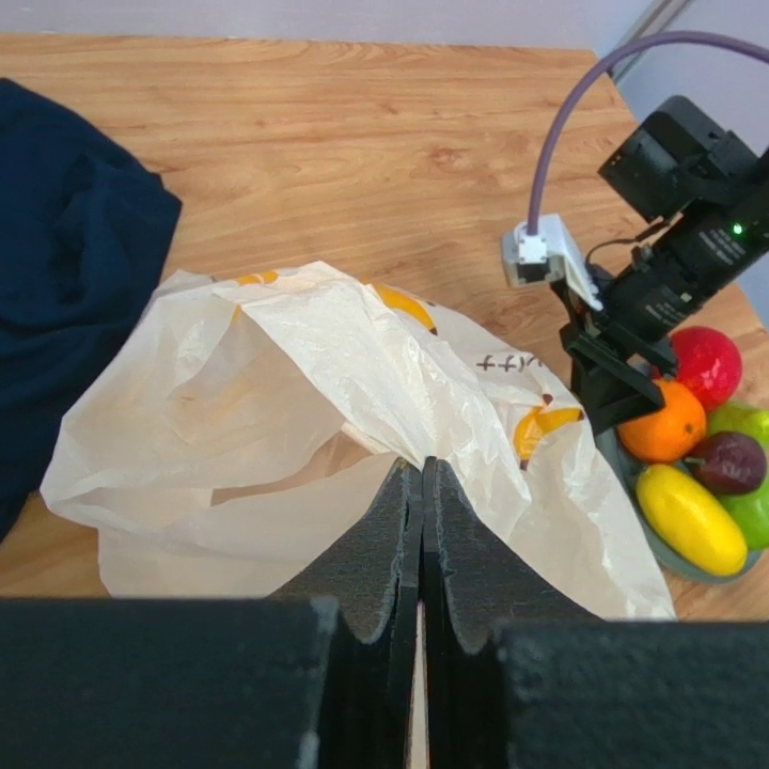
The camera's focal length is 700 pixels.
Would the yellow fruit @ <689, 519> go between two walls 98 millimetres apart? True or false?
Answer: True
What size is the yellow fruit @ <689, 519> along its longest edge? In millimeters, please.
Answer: Around 114 millimetres
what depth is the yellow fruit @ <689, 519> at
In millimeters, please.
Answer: Around 573 millimetres
